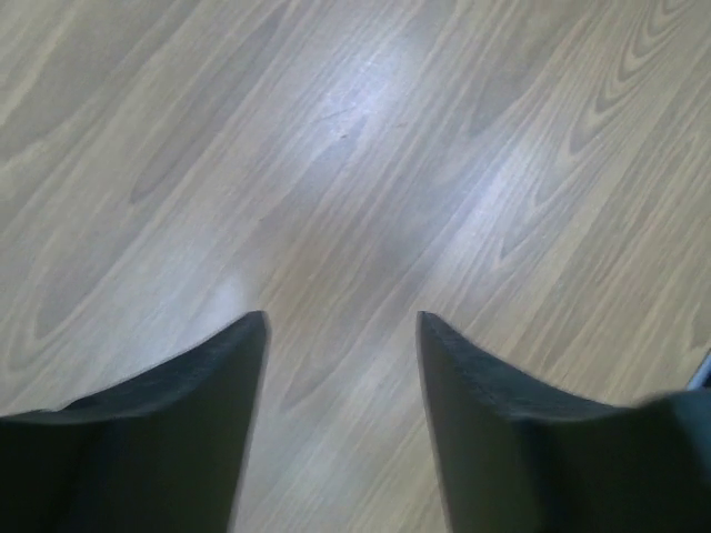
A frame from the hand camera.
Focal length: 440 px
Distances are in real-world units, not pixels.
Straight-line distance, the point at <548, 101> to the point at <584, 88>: 0.03 m.
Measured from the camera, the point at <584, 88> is 0.30 m away.
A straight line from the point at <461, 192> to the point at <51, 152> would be 0.25 m long.
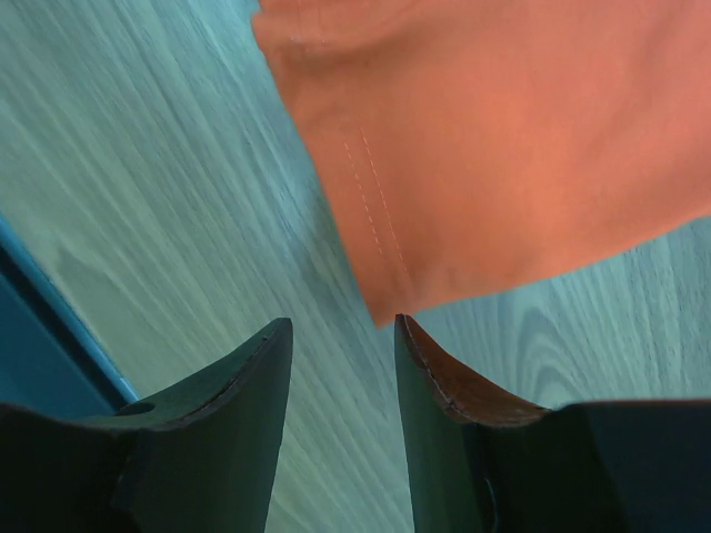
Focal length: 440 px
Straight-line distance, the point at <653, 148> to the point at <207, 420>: 0.15 m.
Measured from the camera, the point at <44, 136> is 0.16 m away.
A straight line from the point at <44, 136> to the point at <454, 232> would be 0.16 m long.
